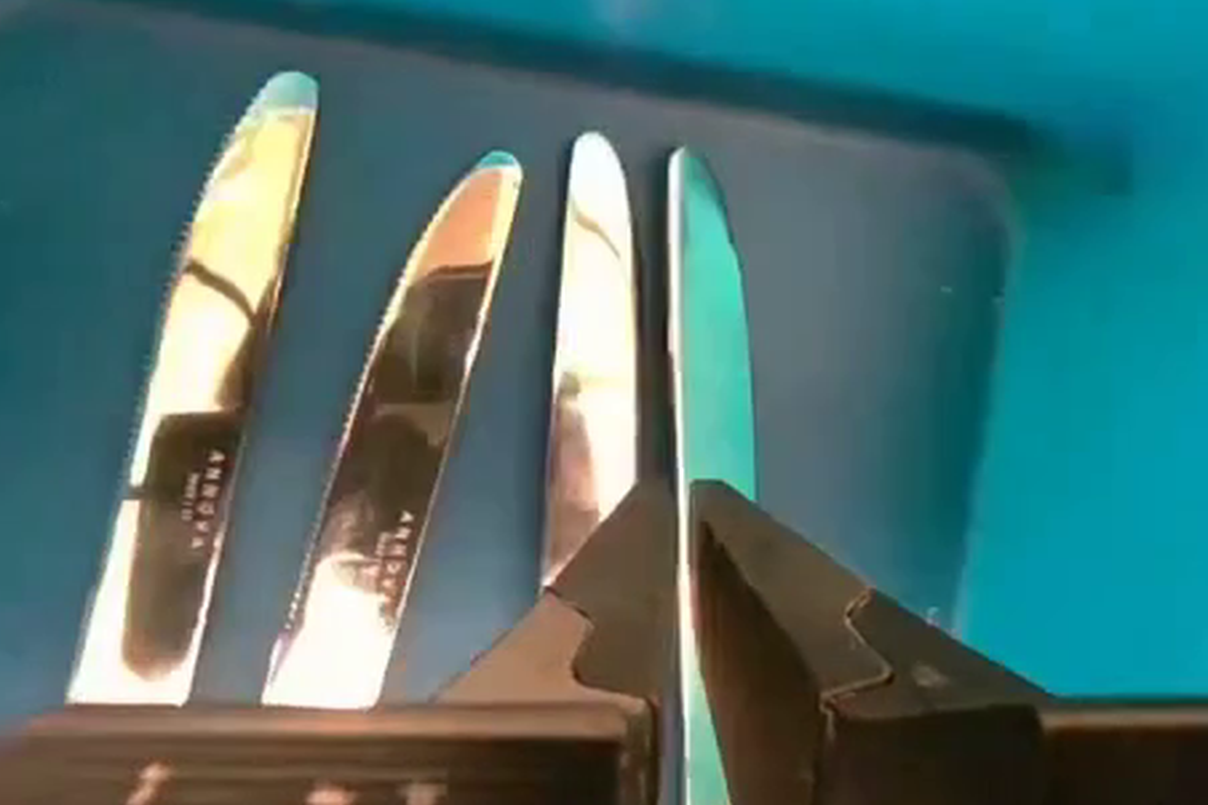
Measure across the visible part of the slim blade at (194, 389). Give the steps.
Actual span ≈ 1.4 cm
Opposite edges: (151, 379), (250, 403)
Span in the image = √((250 − 151)² + (403 − 379)²) = 102 px
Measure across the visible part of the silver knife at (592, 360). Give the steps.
Actual span ≈ 1.3 cm
Opposite edges: (555, 358), (635, 363)
Span in the image = √((635 − 555)² + (363 − 358)²) = 80 px
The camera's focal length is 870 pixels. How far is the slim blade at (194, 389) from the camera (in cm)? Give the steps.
Distance from the camera = focal length × actual span / span in the image = 870 × 1.4 / 102 = 11.9 cm
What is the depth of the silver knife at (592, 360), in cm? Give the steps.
Distance from the camera = focal length × actual span / span in the image = 870 × 1.3 / 80 = 14.1 cm
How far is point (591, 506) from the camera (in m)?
0.14
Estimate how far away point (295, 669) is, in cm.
13.4
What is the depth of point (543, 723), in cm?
3.6
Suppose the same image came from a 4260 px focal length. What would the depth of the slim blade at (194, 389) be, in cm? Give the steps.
Distance from the camera = focal length × actual span / span in the image = 4260 × 1.4 / 102 = 58.5 cm
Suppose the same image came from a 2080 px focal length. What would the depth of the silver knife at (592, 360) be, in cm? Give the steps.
Distance from the camera = focal length × actual span / span in the image = 2080 × 1.3 / 80 = 33.8 cm
